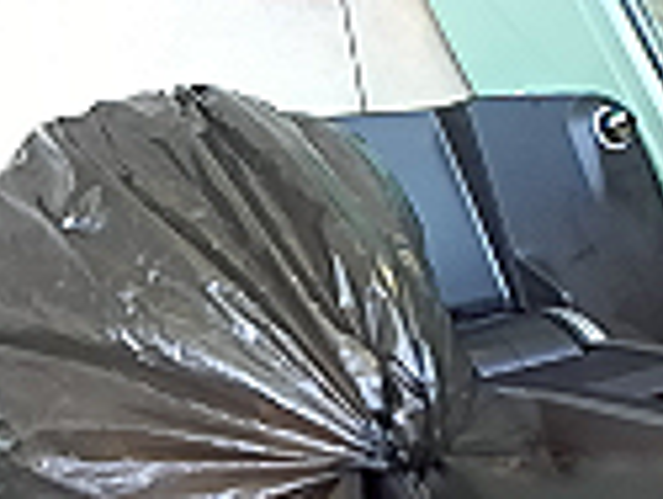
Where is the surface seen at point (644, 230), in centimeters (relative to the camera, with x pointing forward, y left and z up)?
(58.4, -36.7, 2.2)

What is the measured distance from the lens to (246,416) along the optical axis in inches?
4.77

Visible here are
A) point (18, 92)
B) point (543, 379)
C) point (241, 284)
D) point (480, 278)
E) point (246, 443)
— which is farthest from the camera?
point (18, 92)

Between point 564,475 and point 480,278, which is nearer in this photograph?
point 564,475

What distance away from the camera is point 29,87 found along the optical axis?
0.700 metres

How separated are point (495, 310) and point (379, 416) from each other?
0.431 metres

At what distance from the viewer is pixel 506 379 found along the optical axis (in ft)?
1.215

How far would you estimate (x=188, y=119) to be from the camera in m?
0.197

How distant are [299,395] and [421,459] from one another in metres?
0.040

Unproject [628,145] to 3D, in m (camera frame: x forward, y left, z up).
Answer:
(0.606, -0.362, 0.127)

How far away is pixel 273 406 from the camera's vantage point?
0.121 m

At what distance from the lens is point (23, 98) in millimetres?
694

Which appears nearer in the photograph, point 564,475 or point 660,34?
point 564,475

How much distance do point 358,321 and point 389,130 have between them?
0.480 m

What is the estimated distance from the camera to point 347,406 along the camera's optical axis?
0.411ft

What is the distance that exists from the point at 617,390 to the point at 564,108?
15.50 inches

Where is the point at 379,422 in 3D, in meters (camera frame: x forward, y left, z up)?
(0.130, -0.013, -0.047)

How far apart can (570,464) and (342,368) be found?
14.1cm

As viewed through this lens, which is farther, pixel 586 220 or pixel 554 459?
pixel 586 220

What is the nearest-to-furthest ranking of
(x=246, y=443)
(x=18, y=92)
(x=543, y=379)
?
(x=246, y=443)
(x=543, y=379)
(x=18, y=92)

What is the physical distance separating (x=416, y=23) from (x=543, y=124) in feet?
1.397

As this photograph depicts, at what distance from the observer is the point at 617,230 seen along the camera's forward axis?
575 millimetres

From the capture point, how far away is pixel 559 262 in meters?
0.542
